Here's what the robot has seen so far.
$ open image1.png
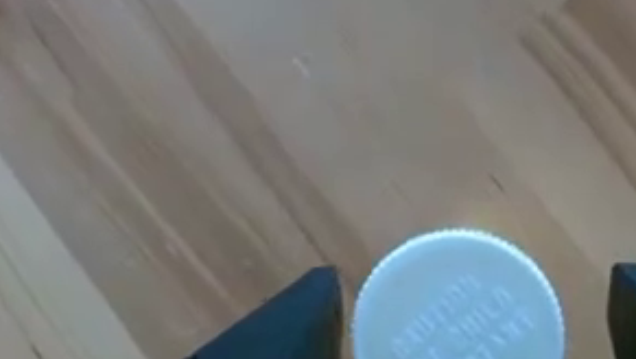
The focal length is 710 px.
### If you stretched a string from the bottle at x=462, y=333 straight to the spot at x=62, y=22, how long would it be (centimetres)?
Approximately 12.3 cm.

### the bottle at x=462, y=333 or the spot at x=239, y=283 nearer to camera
The bottle at x=462, y=333 is in front.

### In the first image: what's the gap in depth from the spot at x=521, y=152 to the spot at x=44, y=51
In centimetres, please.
The spot at x=44, y=51 is farther by 2.3 cm.

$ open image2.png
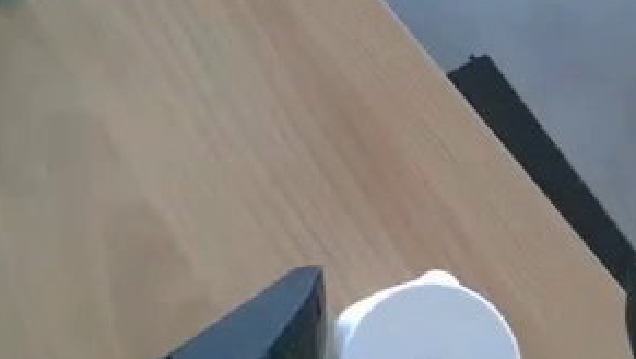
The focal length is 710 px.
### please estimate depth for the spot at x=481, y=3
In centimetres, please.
145.7 cm or so.

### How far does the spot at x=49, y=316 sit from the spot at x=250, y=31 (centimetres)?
Just about 12.2 cm.

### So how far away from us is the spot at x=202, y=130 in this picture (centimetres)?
Estimated at 26.1 cm.

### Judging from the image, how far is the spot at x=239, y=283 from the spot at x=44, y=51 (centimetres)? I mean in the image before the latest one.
Looks like 6.8 cm.

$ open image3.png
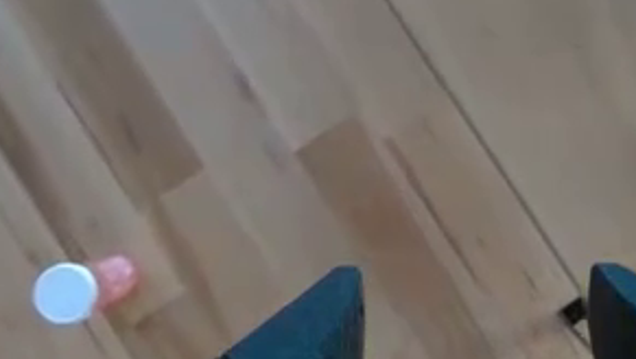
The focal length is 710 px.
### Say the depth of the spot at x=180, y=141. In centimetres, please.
I'd estimate 38.6 cm.

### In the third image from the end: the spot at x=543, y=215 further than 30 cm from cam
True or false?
false

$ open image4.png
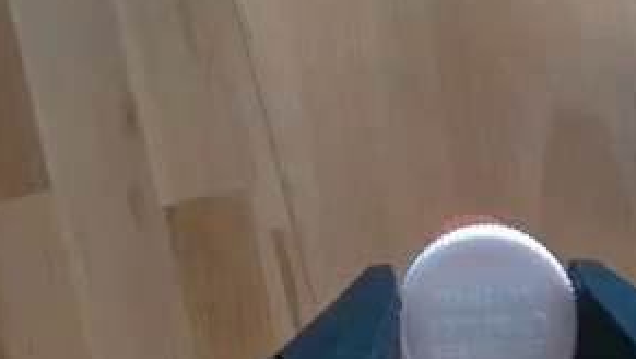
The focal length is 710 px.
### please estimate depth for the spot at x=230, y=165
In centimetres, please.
About 31.9 cm from the camera.

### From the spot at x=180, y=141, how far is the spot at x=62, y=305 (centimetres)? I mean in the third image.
Roughly 10.2 cm in a straight line.

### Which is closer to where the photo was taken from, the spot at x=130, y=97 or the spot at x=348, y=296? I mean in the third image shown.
The spot at x=348, y=296 is the nearer one.

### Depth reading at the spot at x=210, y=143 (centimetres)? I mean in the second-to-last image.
Looks like 38.5 cm.

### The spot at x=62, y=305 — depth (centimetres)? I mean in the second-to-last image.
Estimated at 33.2 cm.

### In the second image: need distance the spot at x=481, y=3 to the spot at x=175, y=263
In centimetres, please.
Around 133.5 cm, point to point.

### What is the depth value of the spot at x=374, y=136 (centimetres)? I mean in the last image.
Somewhere near 17.0 cm.

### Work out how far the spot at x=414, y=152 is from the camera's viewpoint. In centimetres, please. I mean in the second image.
Looks like 25.4 cm.

